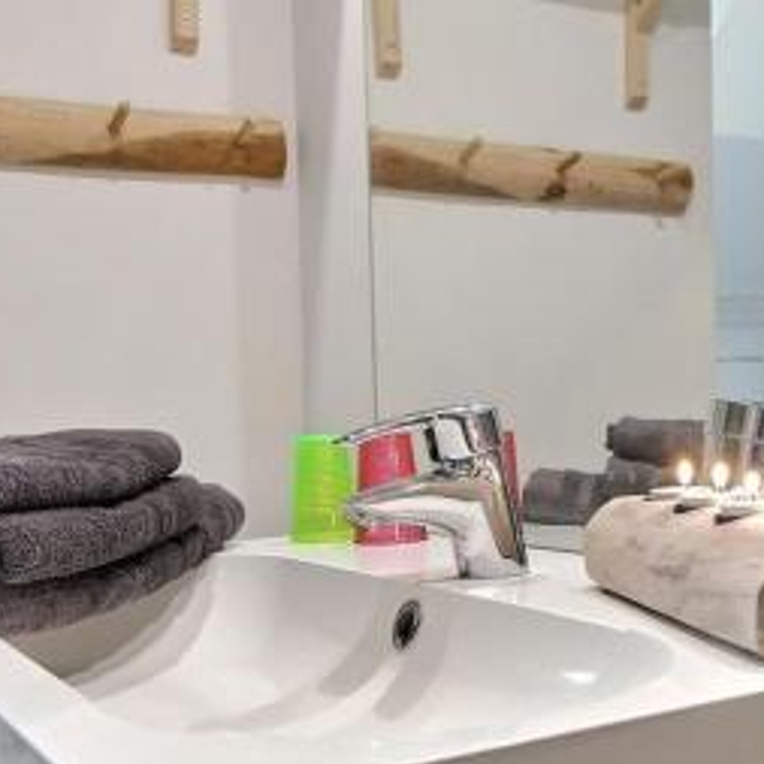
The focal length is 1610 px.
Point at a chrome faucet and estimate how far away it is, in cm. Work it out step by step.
Position in the image: (451, 490)
Endpoints: (391, 421), (523, 572)
Apparent span = sqrt((523 - 391)**2 + (572 - 421)**2) = 201 px
Actual span ~ 13.4 cm
Distance = focal length * actual span / apparent span = 1610 * 13.4 / 201 = 107.3 cm
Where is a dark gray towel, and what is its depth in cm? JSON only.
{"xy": [4, 532], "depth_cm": 95.9}
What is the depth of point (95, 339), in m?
1.380
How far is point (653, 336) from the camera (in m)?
1.187
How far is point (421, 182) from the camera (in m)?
1.437
